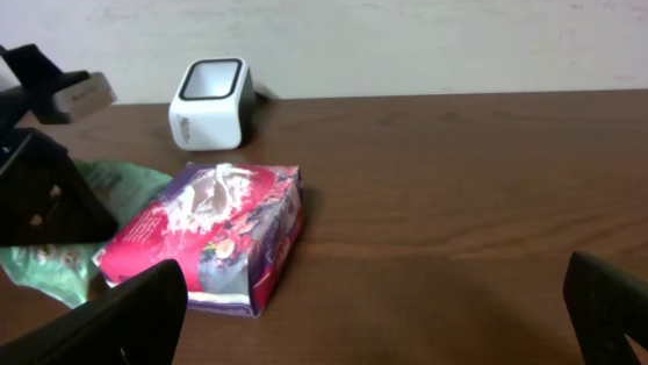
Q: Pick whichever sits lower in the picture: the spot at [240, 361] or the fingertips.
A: the spot at [240, 361]
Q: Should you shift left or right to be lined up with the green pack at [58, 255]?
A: left
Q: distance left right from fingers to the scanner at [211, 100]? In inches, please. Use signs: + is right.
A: -7.6
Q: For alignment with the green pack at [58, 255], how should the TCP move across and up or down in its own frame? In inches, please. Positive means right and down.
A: (-8.9, 4.3)
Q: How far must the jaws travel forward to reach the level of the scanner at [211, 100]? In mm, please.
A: 369
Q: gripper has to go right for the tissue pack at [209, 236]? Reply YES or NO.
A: NO
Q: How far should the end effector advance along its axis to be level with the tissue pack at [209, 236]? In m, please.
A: 0.145
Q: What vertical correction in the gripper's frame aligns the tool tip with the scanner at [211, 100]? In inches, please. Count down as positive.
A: 2.3
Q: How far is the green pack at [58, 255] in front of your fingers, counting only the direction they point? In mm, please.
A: 144
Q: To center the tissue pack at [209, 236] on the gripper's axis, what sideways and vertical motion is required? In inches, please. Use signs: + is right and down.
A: (-4.5, 3.6)
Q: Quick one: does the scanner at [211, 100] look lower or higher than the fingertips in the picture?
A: higher
